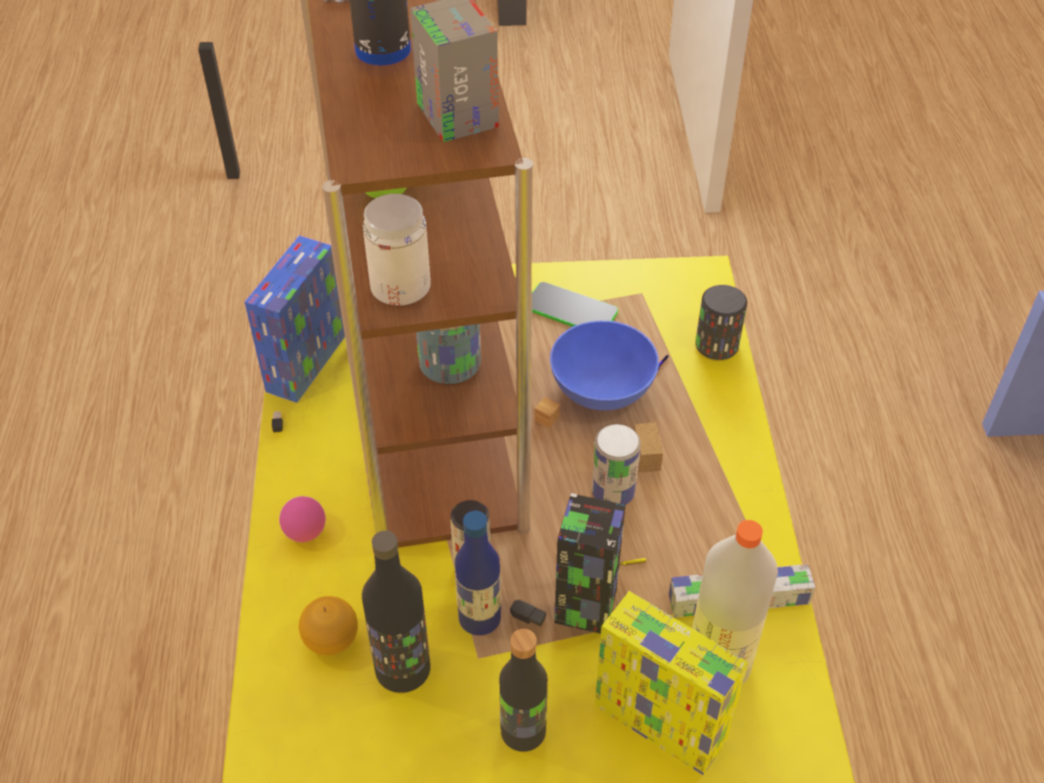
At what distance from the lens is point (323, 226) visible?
3.201 m

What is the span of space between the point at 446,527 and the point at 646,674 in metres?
0.435

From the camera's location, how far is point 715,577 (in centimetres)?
150.9

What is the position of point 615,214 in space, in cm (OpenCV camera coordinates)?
(24.2, -45.7, 323.2)

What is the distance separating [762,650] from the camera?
5.625 ft

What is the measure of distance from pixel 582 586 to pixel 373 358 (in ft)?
1.411

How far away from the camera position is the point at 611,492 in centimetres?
184.2

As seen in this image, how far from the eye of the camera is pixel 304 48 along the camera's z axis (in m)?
3.730

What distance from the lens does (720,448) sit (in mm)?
1948

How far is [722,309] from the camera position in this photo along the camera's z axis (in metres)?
1.995

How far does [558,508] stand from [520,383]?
1.118ft

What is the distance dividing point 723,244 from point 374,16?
6.142 ft

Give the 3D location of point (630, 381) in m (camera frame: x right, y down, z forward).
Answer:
(0.176, -0.016, 2.031)

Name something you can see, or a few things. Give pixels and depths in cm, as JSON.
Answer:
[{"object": "box", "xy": [588, 562], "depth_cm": 160.8}]

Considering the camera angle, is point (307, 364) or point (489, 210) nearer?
point (489, 210)

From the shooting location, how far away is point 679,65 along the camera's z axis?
3.513 metres

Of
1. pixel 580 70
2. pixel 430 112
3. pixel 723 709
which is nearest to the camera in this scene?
pixel 430 112

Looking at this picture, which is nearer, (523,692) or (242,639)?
(523,692)
